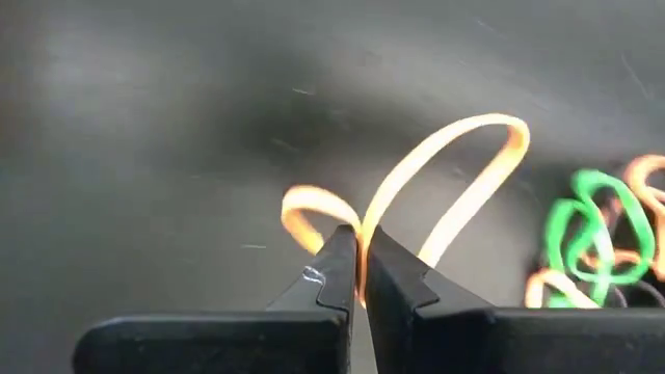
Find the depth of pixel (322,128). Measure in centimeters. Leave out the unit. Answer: 16.0
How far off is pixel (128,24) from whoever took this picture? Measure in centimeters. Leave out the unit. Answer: 13.9
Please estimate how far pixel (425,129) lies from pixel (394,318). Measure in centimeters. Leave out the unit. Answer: 11.6
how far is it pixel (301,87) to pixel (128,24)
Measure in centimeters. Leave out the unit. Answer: 7.6
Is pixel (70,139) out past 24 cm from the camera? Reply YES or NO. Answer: NO.
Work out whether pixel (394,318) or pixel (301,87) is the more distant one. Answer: pixel (301,87)
